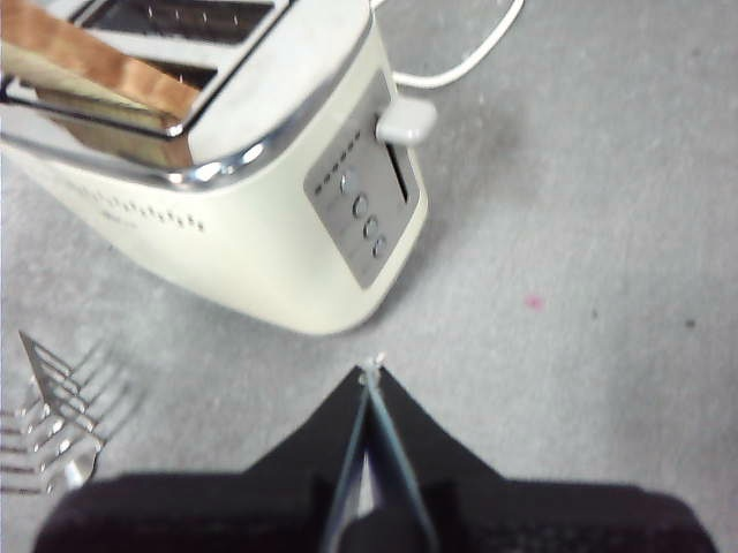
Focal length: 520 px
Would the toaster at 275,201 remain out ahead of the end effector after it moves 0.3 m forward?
no
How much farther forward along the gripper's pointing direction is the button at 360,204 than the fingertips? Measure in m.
Roughly 0.170 m.
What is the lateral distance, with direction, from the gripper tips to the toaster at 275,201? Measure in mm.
Around 48 mm to the left.
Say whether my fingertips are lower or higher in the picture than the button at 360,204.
In the picture, the fingertips appear lower than the button at 360,204.
